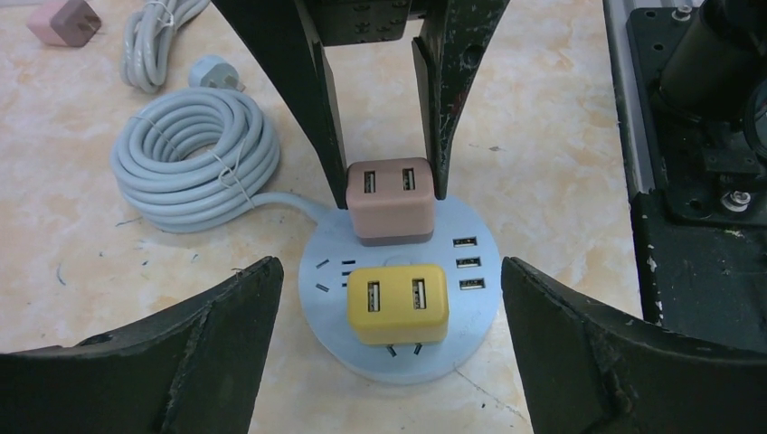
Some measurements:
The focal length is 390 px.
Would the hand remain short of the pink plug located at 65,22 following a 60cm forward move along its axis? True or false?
false
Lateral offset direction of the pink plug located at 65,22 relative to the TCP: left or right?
left
